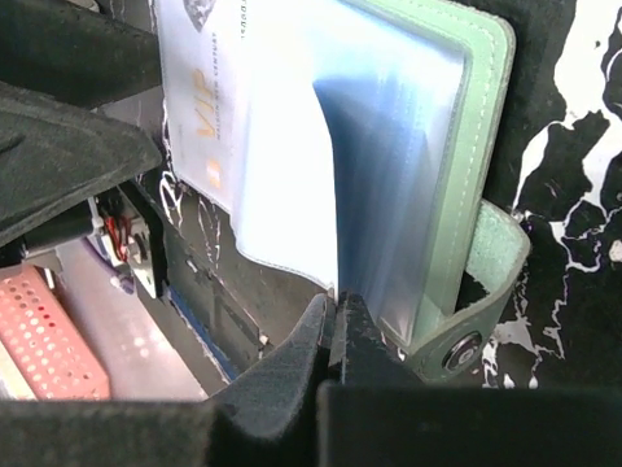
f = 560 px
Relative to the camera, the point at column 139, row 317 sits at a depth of 19.0 inches.
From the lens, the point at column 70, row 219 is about 16.0 inches away.
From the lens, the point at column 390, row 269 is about 6.2 inches away.
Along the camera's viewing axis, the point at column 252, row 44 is 6.9 inches out.
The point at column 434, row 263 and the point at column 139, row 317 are 15.2 inches apart.
